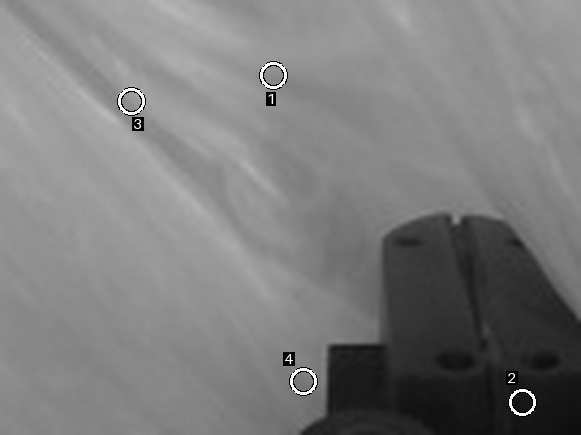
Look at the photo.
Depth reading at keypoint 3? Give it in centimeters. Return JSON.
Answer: {"result_cm": 11.6}
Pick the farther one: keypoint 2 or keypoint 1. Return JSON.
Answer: {"result": "keypoint 1"}
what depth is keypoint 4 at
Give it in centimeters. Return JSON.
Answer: {"result_cm": 10.8}
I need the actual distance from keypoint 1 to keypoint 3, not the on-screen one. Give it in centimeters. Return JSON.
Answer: {"result_cm": 1.8}
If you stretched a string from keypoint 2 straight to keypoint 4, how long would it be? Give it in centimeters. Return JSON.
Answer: {"result_cm": 3.6}
